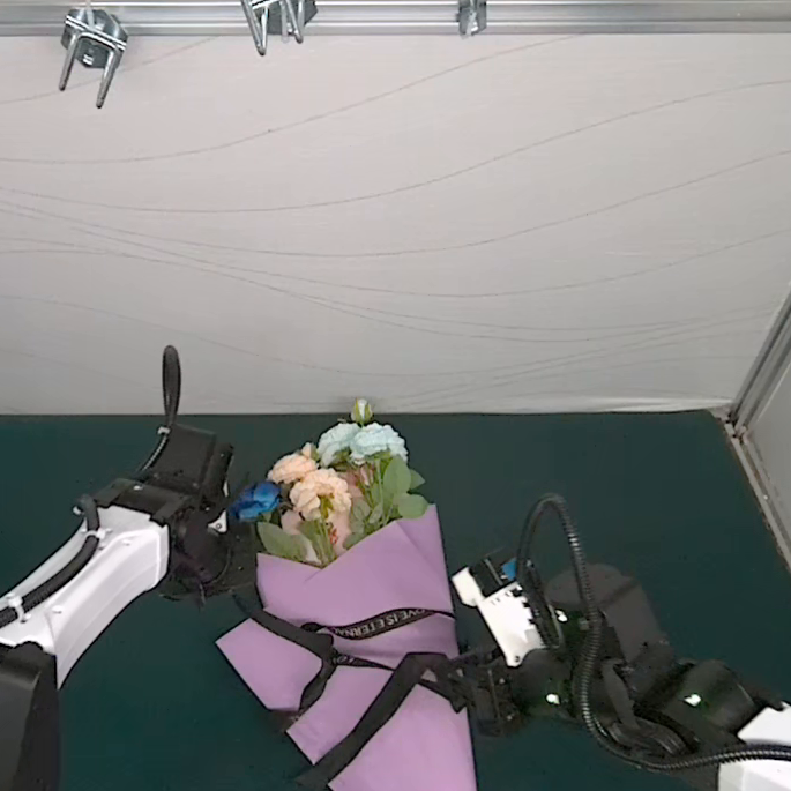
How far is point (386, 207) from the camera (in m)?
1.01
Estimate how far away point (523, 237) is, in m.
1.05
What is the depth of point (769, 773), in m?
0.53
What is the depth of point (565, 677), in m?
0.67
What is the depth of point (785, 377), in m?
1.20
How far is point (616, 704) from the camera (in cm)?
61.1
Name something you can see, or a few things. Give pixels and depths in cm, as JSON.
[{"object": "metal bracket clamp", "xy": [472, 7], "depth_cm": 80.1}]
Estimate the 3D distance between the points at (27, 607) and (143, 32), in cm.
63.6
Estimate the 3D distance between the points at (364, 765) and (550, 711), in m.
0.24
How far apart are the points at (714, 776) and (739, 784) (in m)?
0.02
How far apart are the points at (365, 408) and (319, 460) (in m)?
0.10
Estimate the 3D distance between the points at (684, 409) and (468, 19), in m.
0.71
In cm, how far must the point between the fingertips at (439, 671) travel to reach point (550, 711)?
13.5
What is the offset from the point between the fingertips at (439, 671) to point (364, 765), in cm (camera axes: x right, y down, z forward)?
-6.7, 10.7, 6.0
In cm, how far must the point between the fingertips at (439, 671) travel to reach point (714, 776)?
28.0
